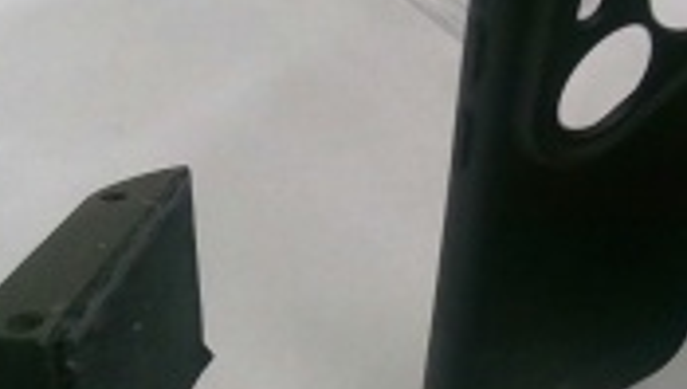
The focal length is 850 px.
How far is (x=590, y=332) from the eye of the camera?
17.1 cm

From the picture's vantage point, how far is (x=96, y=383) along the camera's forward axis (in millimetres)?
78

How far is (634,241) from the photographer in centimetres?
15.4

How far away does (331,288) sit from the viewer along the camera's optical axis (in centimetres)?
24.5

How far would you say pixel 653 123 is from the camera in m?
0.133

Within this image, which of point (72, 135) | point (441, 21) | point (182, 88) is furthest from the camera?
point (441, 21)

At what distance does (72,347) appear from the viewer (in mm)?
73

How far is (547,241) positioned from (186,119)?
0.149 meters

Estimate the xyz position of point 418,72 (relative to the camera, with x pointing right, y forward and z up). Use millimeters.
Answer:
(28, 312, 45)

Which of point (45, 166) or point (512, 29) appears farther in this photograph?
point (45, 166)

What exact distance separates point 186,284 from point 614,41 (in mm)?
310

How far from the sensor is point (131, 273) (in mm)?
86

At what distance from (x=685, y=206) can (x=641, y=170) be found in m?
0.021

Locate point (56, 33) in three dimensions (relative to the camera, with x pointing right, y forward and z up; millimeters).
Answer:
(-85, 261, 48)

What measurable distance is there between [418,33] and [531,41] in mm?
222

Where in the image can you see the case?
[606,96]

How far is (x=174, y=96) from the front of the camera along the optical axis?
0.867 feet

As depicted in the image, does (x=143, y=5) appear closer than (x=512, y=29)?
No
